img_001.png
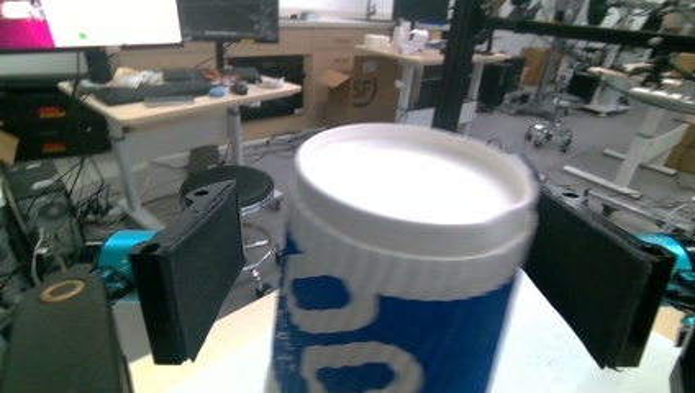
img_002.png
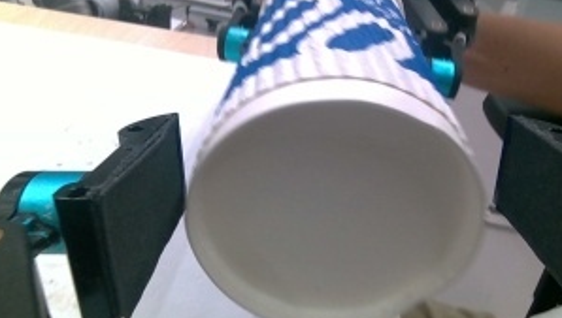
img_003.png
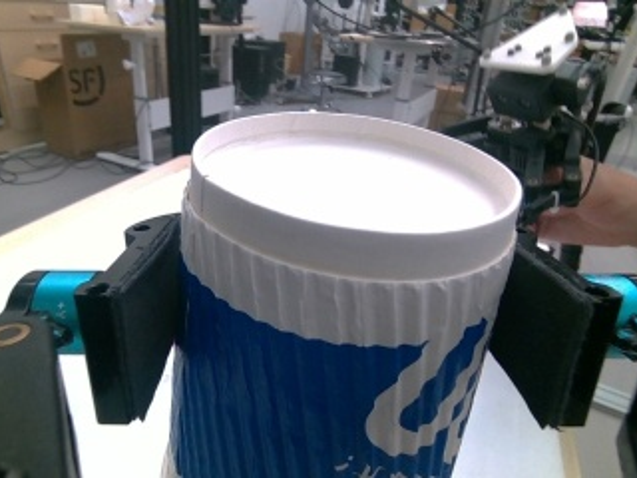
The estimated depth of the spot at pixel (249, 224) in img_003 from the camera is seven centimetres.
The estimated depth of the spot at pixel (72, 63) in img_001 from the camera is two hundred twenty-two centimetres.
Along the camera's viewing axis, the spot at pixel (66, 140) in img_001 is two hundred eighteen centimetres out.
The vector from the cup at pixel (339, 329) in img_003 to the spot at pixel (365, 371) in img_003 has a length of one centimetre.
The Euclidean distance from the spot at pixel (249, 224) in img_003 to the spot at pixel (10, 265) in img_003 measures forty-four centimetres.
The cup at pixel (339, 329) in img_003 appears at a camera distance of seven centimetres.
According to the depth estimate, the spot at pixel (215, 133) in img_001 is one hundred eighty-eight centimetres from the camera.
